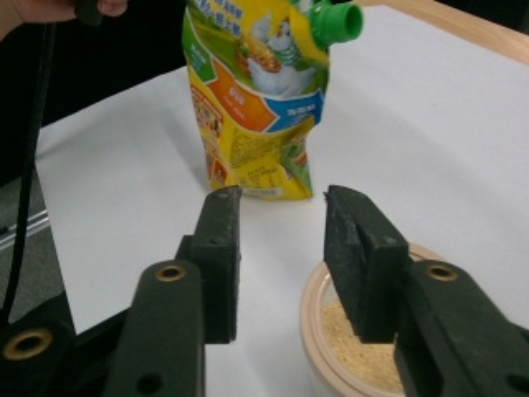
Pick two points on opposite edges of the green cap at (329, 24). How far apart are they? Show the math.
Actual size ~ 2.5 cm
Edges: (309, 24), (362, 24)
Size in pixels = 362 - 309 = 53 px
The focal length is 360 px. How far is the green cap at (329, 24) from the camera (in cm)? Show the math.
Distance from the camera = focal length * actual size / size in pixels = 360 * 2.5 / 53 = 17.0 cm
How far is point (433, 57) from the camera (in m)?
0.415
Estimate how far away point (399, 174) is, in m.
0.318
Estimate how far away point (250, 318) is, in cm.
26.0
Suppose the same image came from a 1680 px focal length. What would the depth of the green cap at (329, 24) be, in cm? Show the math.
Distance from the camera = focal length * actual size / size in pixels = 1680 * 2.5 / 53 = 79.2 cm
